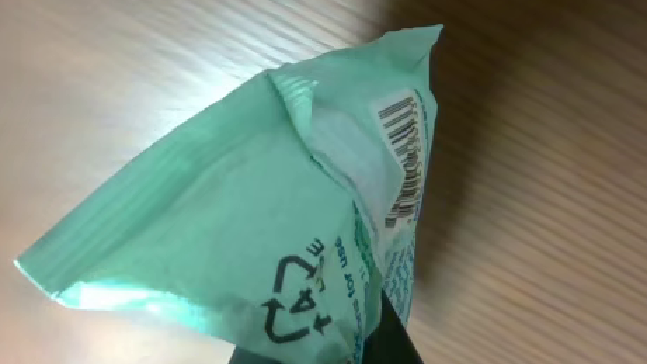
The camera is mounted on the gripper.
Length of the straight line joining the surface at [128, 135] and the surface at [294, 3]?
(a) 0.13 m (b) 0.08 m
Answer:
(b) 0.08 m
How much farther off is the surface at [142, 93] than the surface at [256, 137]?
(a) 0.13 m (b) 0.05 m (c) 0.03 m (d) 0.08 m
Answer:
(d) 0.08 m
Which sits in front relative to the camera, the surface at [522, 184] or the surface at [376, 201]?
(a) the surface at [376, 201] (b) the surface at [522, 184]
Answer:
(a) the surface at [376, 201]
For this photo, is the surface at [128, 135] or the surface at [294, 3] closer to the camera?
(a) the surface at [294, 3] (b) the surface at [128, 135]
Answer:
(a) the surface at [294, 3]
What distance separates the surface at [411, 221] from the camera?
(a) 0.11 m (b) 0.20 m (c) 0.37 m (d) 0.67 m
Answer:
(a) 0.11 m
